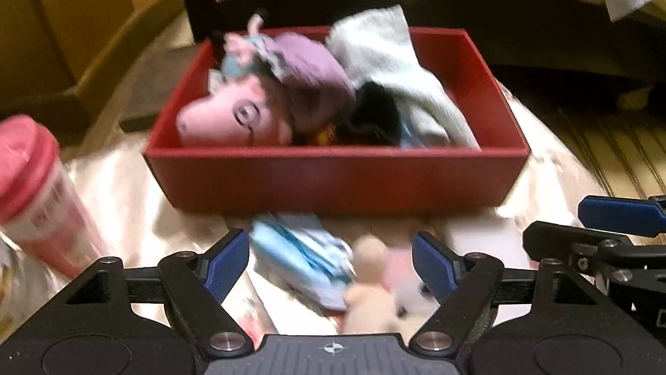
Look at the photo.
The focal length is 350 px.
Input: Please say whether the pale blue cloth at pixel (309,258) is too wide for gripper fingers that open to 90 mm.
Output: No
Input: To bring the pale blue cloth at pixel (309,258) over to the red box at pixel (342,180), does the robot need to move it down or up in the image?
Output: up
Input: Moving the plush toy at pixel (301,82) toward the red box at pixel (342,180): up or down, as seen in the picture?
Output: down
